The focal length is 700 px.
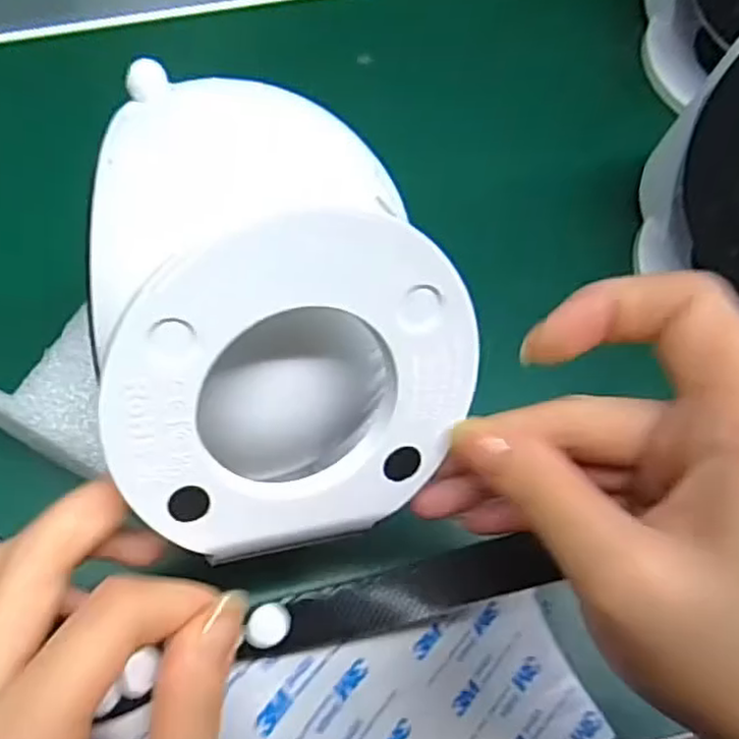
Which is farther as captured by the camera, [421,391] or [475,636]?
[475,636]

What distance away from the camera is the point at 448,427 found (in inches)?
6.94

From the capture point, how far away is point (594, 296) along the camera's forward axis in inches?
6.77

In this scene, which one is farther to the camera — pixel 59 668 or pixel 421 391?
pixel 421 391

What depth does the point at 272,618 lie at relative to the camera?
15.8cm

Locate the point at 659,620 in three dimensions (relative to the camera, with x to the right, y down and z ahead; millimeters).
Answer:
(56, 51, 141)

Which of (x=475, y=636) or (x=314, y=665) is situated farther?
(x=475, y=636)

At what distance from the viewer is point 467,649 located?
0.725ft

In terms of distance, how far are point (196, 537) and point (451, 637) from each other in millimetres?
98

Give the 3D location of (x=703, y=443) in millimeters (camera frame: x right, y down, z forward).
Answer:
(66, 17, 153)

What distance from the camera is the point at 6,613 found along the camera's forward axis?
131 mm

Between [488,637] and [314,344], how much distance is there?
0.413ft

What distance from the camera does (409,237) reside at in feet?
0.494

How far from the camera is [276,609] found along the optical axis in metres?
0.158

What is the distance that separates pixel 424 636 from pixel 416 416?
80 millimetres

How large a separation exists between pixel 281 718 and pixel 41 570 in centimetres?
7.4

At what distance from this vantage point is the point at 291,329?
0.495 feet

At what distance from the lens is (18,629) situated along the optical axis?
13.0 cm

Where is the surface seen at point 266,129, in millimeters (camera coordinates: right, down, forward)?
(-27, -56, 182)

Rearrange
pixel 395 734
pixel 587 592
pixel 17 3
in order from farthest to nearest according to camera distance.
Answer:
1. pixel 17 3
2. pixel 395 734
3. pixel 587 592

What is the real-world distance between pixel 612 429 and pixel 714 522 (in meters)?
0.034

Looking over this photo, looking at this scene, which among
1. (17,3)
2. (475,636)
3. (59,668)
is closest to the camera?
(59,668)

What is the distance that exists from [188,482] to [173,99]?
9.7cm
